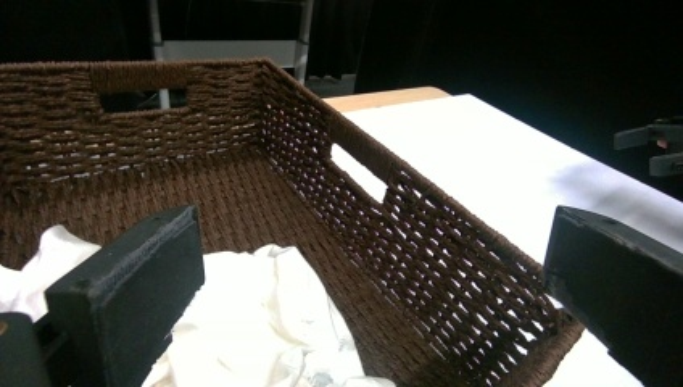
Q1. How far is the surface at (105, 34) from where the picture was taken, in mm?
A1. 1202 mm

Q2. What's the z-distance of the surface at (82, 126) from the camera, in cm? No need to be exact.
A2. 32 cm

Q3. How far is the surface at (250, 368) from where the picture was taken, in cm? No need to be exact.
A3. 21 cm

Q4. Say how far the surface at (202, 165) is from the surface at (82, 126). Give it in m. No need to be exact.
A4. 0.12 m

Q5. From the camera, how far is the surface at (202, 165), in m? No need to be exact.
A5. 0.41 m

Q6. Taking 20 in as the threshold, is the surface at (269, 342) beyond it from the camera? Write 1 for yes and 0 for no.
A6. 0

